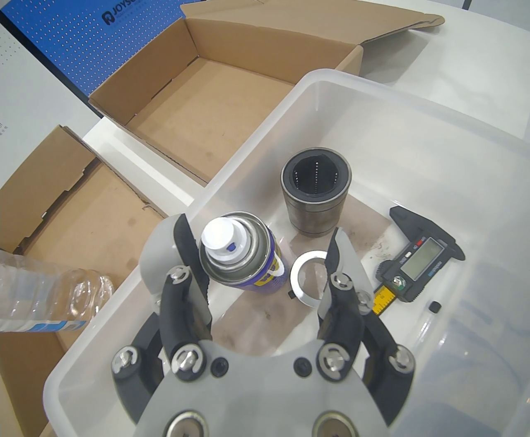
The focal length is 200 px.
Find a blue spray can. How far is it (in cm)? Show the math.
Location: (244, 257)
Opposite edges: (239, 288), (250, 213)
Span in the image = √((250 - 239)² + (288 - 213)²) = 76 px
True span ≈ 4.2 cm
Distance = focal length × true span / span in the image = 200 × 4.2 / 76 = 11.1 cm
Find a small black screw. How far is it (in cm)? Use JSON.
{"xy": [433, 307], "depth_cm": 15.4}
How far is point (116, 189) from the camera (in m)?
0.285
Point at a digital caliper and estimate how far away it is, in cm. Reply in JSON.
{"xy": [418, 260], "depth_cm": 15.9}
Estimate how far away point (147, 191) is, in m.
0.274
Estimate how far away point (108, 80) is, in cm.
28.4
